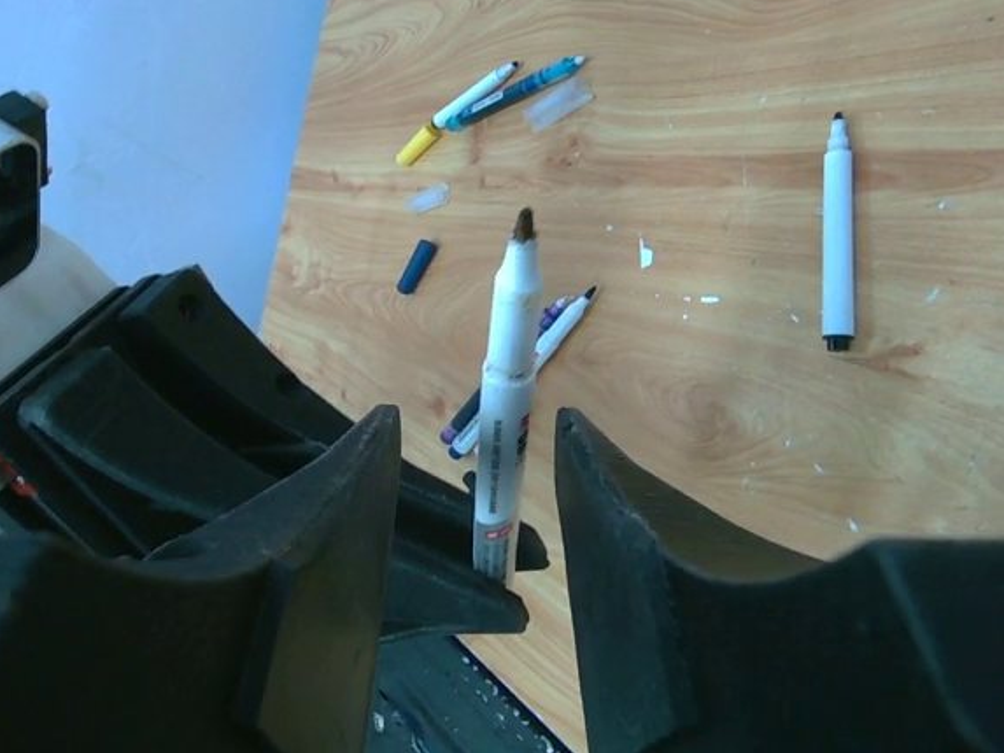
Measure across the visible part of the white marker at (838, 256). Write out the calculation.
Actual size ≈ 8.6 cm
Edges: (838, 112), (838, 351)
Apparent size = 351 - 112 = 239 px
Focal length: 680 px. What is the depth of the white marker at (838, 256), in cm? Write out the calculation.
Depth = focal length × actual size / apparent size = 680 × 8.6 / 239 = 24.5 cm
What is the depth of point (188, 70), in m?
0.663
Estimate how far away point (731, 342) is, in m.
0.270
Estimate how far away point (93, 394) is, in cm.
14.8
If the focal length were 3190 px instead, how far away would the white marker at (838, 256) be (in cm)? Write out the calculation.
Depth = focal length × actual size / apparent size = 3190 × 8.6 / 239 = 114.8 cm
